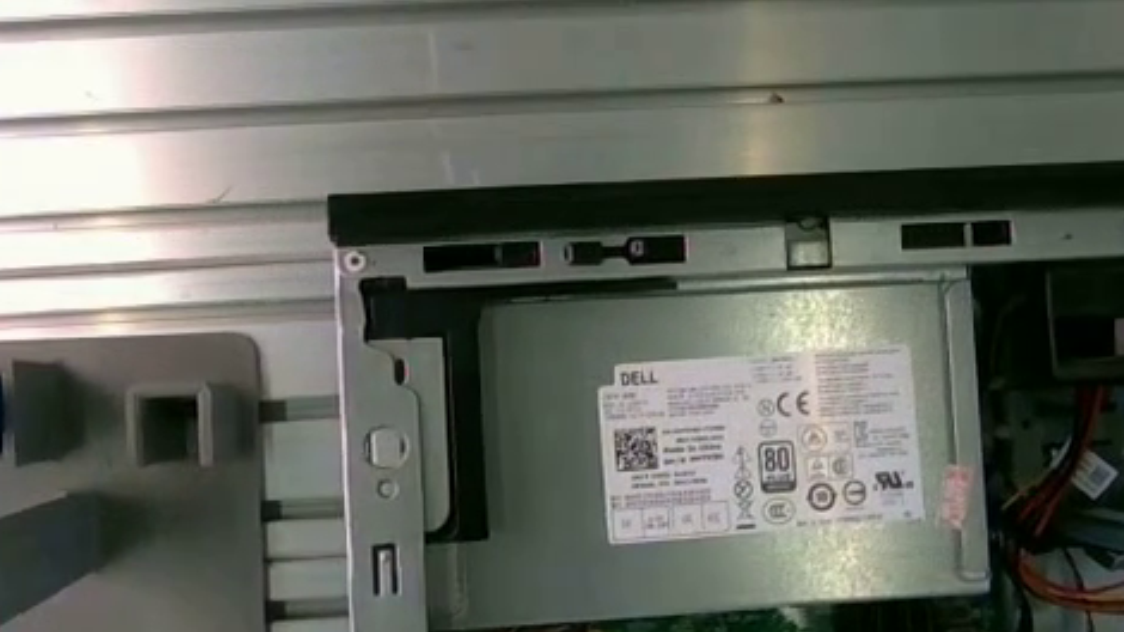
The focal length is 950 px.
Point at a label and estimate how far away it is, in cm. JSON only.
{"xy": [721, 446], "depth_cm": 22.5}
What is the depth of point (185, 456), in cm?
36.0
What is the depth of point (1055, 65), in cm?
39.5
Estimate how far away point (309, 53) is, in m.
0.384
